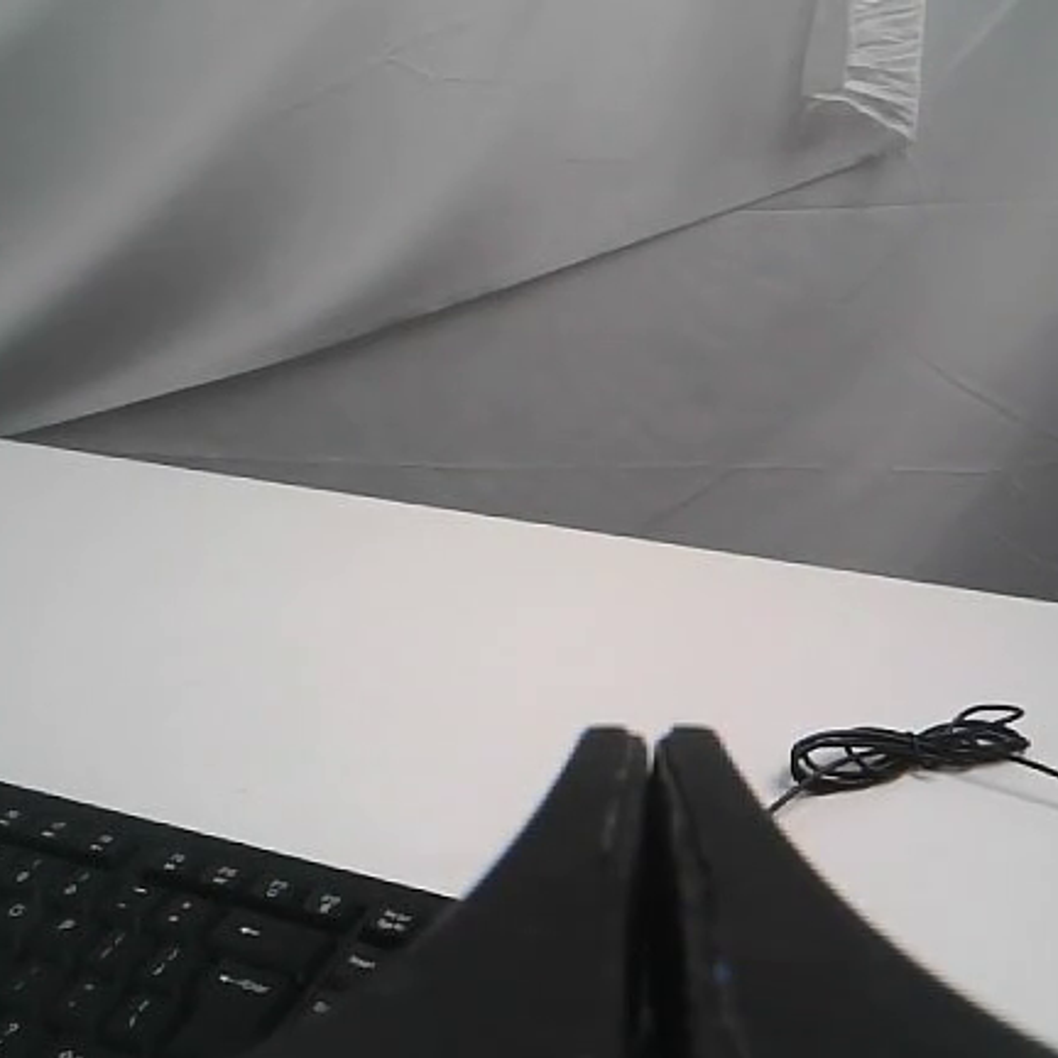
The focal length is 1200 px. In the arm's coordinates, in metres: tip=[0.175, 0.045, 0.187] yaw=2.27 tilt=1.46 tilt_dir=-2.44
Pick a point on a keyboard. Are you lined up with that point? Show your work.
Keyboard: pixel (60, 956)
Spot straight below the gripper: below the picture
Error right in the picture: about -0.162 m
Error up in the picture: about 0.180 m
Picture right, in the arm's axes = (cos(yaw), sin(yaw)) = (cos(2.27), sin(2.27)) = (-0.644, 0.765)
Picture up, in the arm's axes = (-sin(yaw), cos(yaw)) = (-0.765, -0.644)
Move = error right * picture right + error up * picture up = -0.162 * (-0.644, 0.765) + 0.180 * (-0.765, -0.644) = (-0.033, -0.240) m
New position = tip + move = (0.175, 0.045) + (-0.033, -0.240) = (0.142, -0.195) m
Length of the move = sqrt((-0.033)^2 + (-0.240)^2) = 0.242 m
Lined up (within 0.02 m)? 0.242 >= 0.02, so no
